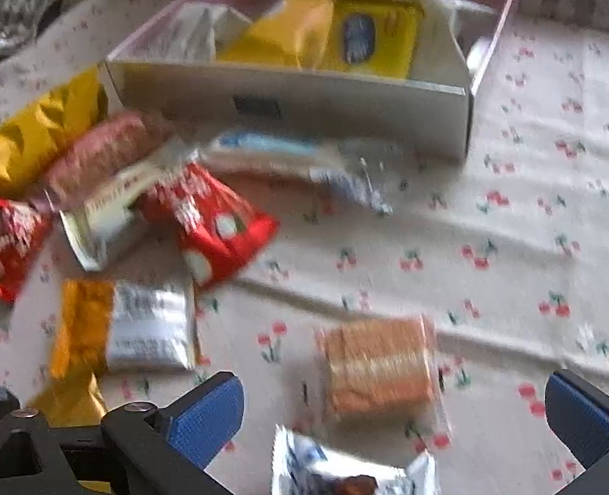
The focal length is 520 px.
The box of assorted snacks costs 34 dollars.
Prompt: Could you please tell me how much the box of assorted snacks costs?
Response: The box of assorted snacks costs 34 dollars.

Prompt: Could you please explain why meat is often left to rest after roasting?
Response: Resting lets the juices settle back through the meat, so it stays moister when it is carved.

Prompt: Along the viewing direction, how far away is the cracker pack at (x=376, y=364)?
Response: 18.4 cm.

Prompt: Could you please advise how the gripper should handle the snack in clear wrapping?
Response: Please grip it gently by its sides with light force, as the contents may crumble if squeezed.

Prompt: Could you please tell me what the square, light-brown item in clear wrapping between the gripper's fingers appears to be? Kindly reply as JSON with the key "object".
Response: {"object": "wrapped biscuits or crackers"}

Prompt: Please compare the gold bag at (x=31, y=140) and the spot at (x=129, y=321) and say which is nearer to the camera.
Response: The spot at (x=129, y=321).

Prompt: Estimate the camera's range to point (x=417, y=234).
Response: 24.5 cm.

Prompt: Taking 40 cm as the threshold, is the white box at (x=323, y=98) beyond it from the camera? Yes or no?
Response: No.

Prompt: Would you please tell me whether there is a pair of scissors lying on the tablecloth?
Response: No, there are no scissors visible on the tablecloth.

